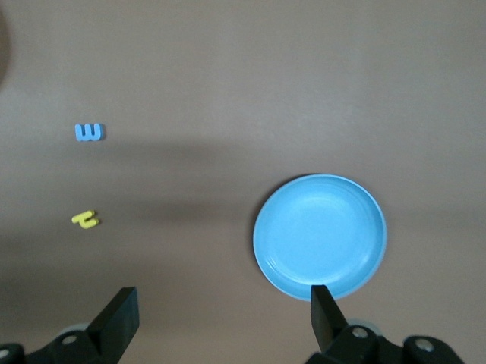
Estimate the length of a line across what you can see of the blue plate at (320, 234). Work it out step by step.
Actual size ≈ 19.5 cm
Opposite edges: (254, 237), (386, 237)
Apparent size = 386 - 254 = 132 px
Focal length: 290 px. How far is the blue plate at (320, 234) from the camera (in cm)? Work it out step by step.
Depth = focal length × actual size / apparent size = 290 × 19.5 / 132 = 42.8 cm
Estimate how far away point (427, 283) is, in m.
0.470
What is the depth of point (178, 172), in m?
0.440
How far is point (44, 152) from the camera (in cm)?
43.5
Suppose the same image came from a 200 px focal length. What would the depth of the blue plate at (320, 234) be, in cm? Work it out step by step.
Depth = focal length × actual size / apparent size = 200 × 19.5 / 132 = 29.5 cm
